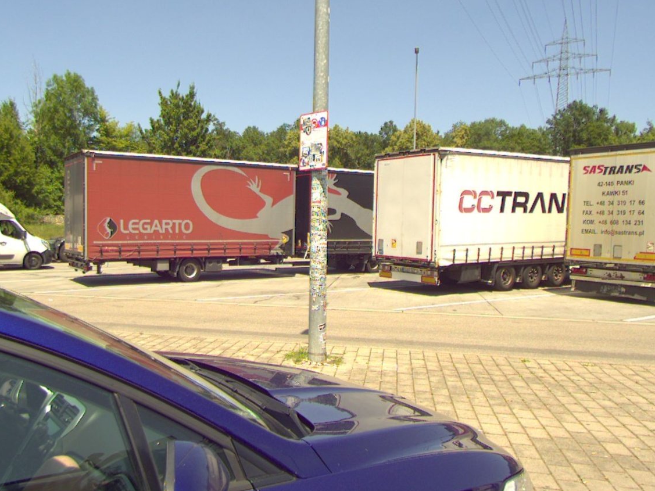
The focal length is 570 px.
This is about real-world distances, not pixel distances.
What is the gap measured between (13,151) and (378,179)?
27214 millimetres

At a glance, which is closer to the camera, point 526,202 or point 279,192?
point 526,202

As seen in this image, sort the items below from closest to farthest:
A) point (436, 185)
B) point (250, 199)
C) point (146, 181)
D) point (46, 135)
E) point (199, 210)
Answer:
point (436, 185) → point (146, 181) → point (199, 210) → point (250, 199) → point (46, 135)

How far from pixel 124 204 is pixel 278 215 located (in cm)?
585

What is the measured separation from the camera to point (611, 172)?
16.6 meters

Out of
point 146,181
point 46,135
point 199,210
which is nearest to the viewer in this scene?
point 146,181

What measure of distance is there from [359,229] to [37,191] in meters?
26.1

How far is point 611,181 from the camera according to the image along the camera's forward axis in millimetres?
16549

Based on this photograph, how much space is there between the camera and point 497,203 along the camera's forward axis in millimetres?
18444

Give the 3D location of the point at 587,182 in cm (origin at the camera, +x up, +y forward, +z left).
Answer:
(167, 1708, -706)

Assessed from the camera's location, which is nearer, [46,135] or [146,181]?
[146,181]

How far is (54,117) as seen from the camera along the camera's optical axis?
1486 inches

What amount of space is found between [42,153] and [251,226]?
98.3 ft

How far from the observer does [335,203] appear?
22505 mm

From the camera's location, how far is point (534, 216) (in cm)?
1926

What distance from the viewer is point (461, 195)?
55.9 feet

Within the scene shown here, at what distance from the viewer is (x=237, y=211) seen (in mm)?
19759

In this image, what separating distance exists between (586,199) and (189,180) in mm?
11771

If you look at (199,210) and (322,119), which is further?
(199,210)

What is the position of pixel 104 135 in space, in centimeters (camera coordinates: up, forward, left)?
(773, 3989, 1623)

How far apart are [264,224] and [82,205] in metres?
6.55

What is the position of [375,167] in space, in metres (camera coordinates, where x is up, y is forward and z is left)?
(2.32, 18.07, -1.39)

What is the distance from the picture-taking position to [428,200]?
637 inches
